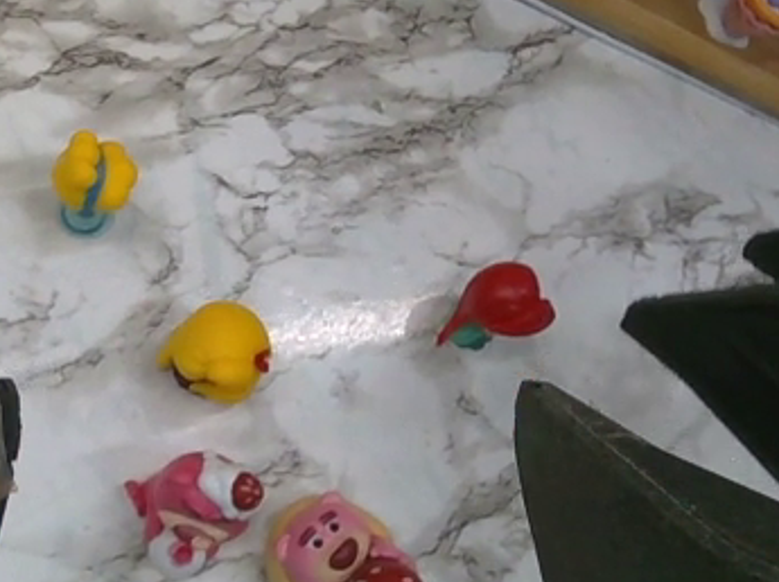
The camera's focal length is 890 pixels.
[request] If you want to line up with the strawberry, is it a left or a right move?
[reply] right
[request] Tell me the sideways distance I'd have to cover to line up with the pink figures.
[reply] left: 0.03 metres
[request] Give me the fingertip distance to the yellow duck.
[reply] 0.18 metres
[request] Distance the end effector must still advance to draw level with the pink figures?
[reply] 0.06 metres
